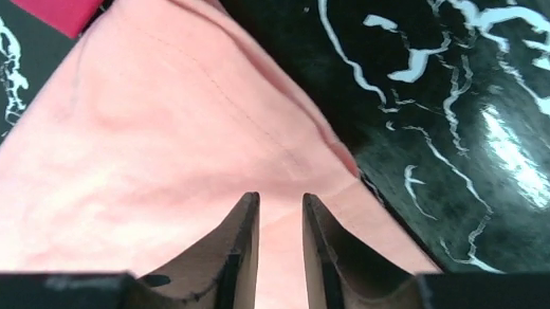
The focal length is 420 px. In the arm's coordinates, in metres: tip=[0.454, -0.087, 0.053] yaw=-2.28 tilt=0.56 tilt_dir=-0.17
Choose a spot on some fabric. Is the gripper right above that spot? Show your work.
Fabric: at (166, 117)
Spot straight below the gripper: (307, 160)
Error right in the picture: about -0.070 m
Error up in the picture: about 0.014 m
Picture right, in the arm's axes = (cos(yaw), sin(yaw)) = (cos(-2.28), sin(-2.28)) = (-0.651, -0.759)
Picture up, in the arm's axes = (-sin(yaw), cos(yaw)) = (0.759, -0.651)
Move = error right * picture right + error up * picture up = -0.070 * (-0.651, -0.759) + 0.014 * (0.759, -0.651) = (0.056, 0.044) m
New position = tip + move = (0.454, -0.087) + (0.056, 0.044) = (0.510, -0.043) m
Distance to move = sqrt(0.056^2 + 0.044^2) = 0.071 m
Lined up (within 0.02 m)? 0.071 >= 0.02, so no
